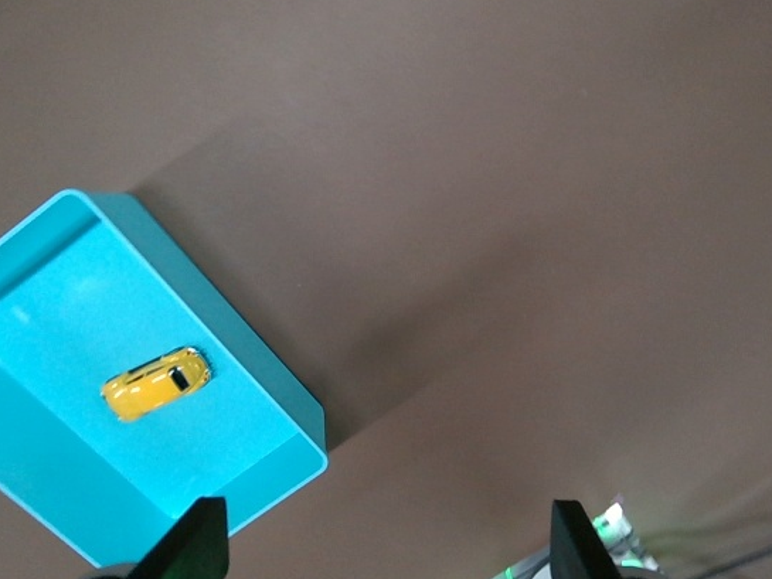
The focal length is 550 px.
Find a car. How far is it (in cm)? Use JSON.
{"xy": [155, 381], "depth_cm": 53.7}
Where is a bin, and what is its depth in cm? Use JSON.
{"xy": [275, 368], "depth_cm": 54.7}
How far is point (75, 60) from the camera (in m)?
0.475
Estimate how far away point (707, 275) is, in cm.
60.3
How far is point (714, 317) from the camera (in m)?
0.620
